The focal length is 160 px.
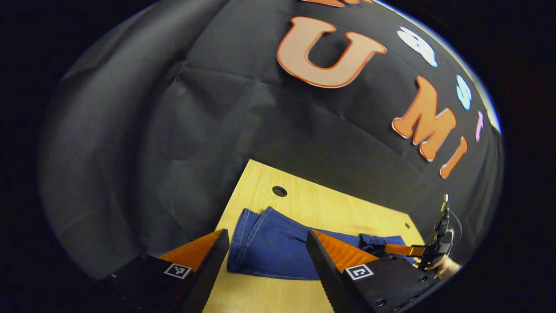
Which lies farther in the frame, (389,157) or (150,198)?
(389,157)

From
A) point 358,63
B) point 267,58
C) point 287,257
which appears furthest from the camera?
point 267,58

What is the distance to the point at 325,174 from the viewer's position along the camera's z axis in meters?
0.660

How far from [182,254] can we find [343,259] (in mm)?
119

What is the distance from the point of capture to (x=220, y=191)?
0.618m

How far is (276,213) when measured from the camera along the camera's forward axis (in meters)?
0.372

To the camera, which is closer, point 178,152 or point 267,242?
point 267,242

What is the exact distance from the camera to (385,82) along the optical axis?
386mm

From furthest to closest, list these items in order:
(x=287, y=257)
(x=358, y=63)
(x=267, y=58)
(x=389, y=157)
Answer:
(x=389, y=157), (x=267, y=58), (x=358, y=63), (x=287, y=257)

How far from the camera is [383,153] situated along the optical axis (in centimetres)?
54.4

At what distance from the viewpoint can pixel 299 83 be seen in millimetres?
476

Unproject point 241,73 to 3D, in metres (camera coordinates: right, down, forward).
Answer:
(-0.119, -0.326, 0.454)

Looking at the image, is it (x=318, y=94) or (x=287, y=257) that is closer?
(x=287, y=257)

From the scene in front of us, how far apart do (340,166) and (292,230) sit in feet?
1.287

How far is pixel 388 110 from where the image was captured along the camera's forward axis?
441 millimetres

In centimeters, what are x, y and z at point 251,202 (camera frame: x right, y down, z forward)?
(-7.6, 14.9, 42.2)

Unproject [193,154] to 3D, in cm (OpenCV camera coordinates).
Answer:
(-30.4, -1.3, 51.0)

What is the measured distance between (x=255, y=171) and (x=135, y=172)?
44.2 centimetres

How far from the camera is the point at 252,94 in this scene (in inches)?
19.91

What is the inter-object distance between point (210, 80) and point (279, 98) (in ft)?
0.826

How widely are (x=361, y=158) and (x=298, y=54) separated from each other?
0.507 metres

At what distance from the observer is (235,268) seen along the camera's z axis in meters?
0.210

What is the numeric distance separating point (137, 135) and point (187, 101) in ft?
0.681
